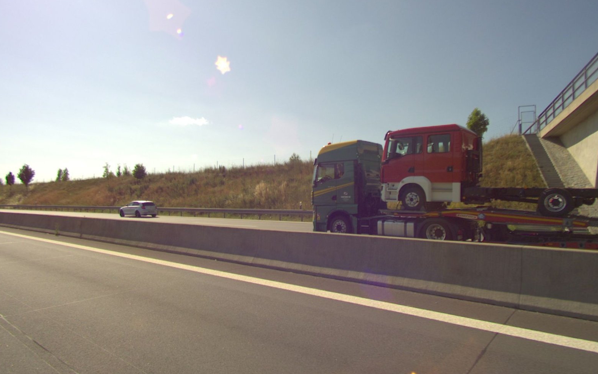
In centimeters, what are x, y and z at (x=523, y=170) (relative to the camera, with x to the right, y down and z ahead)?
(622, -46, 1088)

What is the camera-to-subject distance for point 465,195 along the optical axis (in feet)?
39.0

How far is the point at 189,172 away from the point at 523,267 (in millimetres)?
50476

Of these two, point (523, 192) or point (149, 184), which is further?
point (149, 184)

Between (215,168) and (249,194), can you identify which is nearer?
(249,194)

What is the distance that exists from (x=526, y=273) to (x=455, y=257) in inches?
35.3

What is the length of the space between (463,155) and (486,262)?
7.07 meters

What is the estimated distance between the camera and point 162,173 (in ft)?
185

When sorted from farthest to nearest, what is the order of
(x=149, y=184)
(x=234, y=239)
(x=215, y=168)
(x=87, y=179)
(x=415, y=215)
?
(x=87, y=179) > (x=149, y=184) > (x=215, y=168) > (x=415, y=215) > (x=234, y=239)

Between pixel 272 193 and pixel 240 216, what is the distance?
6.15m

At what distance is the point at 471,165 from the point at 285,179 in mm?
25668

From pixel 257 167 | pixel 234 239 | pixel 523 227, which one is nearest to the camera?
pixel 234 239

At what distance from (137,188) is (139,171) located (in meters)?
2.70

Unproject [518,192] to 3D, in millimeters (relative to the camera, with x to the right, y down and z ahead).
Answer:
(6219, 167, 11094)

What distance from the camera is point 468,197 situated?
42.0 ft

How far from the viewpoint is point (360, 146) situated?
46.2ft

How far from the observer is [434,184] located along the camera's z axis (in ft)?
40.7

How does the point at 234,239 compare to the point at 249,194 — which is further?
the point at 249,194

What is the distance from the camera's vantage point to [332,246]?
7080 mm

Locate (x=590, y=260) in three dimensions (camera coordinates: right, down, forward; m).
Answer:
(3.53, 0.87, 4.76)

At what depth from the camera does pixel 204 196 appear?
135 ft

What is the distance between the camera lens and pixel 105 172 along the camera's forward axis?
58.7m

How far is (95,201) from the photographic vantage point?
52976 millimetres
